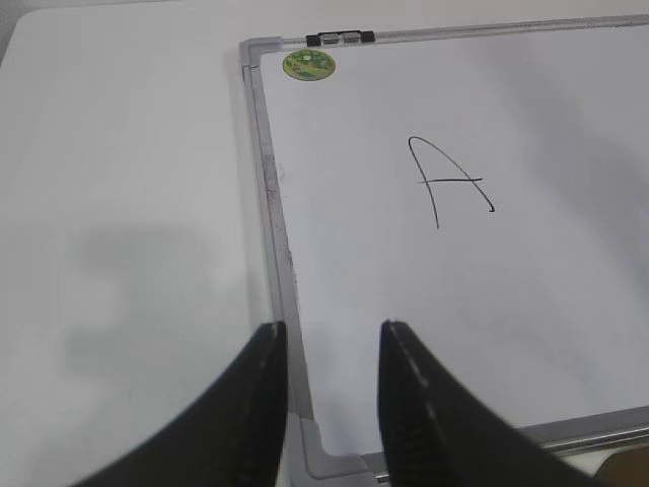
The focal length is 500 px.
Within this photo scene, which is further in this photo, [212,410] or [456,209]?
[456,209]

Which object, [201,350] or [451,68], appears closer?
[201,350]

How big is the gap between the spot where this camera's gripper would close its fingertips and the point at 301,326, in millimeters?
227

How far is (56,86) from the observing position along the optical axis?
1.630 ft

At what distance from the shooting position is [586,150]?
45.9cm

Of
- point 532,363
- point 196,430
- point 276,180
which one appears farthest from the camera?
point 276,180

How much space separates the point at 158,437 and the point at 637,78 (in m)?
0.606

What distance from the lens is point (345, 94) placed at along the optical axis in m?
0.500

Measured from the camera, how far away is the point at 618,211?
416 mm

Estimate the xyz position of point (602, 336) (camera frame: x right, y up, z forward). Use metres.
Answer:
(0.191, -0.075, 0.346)

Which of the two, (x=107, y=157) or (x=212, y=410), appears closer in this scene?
(x=212, y=410)

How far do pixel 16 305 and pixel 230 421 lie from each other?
1.112ft

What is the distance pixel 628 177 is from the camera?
1.445 ft

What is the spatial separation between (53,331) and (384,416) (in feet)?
0.993

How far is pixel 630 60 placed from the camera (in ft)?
1.801

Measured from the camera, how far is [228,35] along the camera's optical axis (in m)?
0.559

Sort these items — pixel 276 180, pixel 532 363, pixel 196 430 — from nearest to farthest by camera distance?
pixel 196 430, pixel 532 363, pixel 276 180

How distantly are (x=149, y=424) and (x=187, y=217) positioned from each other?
16.0cm

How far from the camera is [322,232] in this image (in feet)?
1.291

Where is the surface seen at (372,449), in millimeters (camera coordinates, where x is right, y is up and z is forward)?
(28, -131, 296)

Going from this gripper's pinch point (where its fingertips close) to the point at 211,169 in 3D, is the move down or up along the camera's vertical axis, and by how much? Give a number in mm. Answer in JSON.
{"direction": "up", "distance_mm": 85}

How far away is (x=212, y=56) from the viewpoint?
1.754ft

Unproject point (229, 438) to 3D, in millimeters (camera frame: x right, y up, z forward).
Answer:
(-14, -30, 72)

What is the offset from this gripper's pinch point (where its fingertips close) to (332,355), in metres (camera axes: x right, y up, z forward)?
(0.002, -0.050, 0.212)

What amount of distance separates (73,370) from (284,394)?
265 millimetres

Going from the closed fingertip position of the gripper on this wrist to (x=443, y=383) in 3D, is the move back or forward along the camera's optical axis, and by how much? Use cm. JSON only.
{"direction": "back", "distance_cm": 3.1}

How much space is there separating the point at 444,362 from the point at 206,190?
0.764ft
